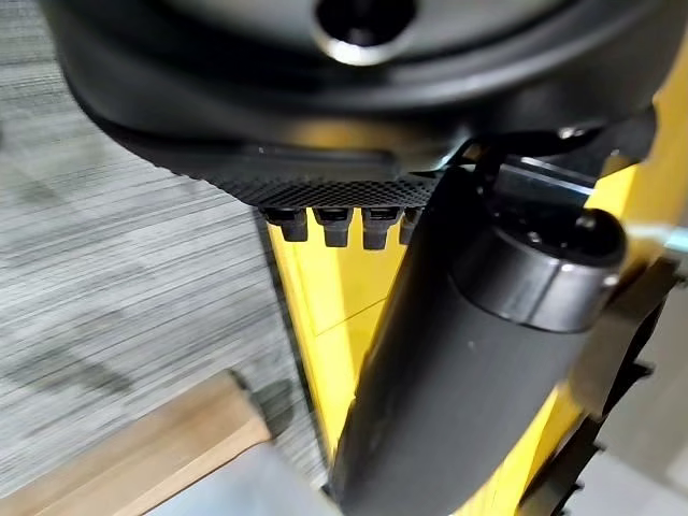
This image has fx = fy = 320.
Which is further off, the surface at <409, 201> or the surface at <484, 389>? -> surface at <409, 201>
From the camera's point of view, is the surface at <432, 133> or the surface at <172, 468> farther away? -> surface at <172, 468>
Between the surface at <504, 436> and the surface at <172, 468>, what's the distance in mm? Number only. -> 706
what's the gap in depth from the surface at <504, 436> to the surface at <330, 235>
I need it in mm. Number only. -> 90
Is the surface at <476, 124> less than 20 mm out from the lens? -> nope
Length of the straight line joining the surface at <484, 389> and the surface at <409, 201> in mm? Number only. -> 57
